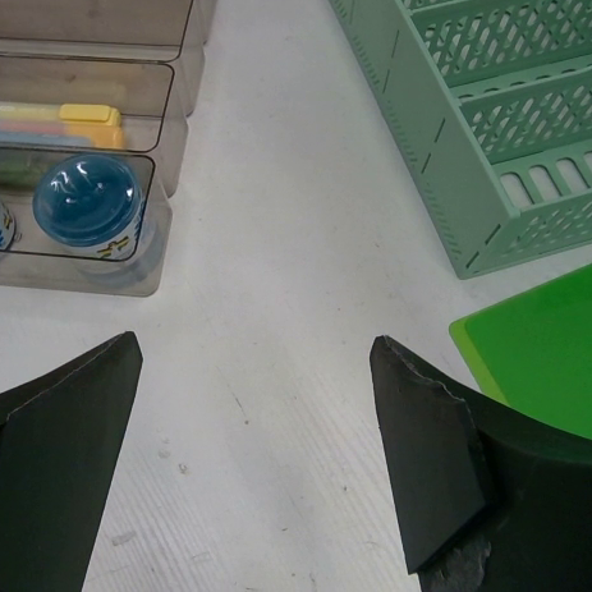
Stitching this image onto the right end of a panorama, would the green file rack at x=532, y=119 sit nearer the stitch line than the far edge? -> No
If this photo were printed across a two-page spread, which page would the green folder at x=583, y=348 be on, left or right? -> Right
Suppose two copies of the green file rack at x=532, y=119 slid sideways at the same speed in opposite directions. Which way, left or right, is the one that exits the photo last going? -> Left
Pulling the green folder at x=583, y=348 toward the side edge of the photo it's farthest from: right or left? -> Left
